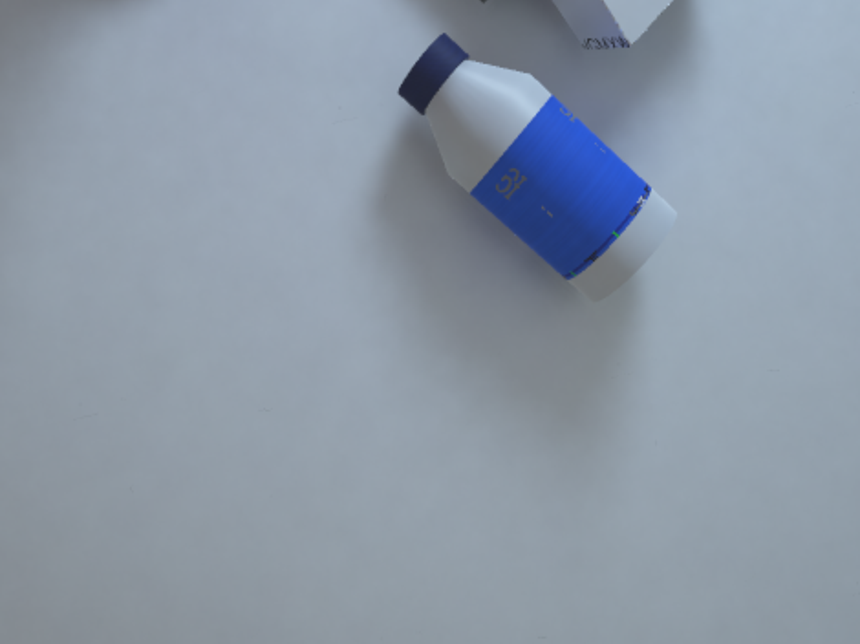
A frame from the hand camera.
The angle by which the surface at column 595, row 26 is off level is 90 degrees.
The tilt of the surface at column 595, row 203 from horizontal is 4 degrees.
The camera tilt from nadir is 5 degrees.
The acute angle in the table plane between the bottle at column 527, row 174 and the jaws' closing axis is 40 degrees.
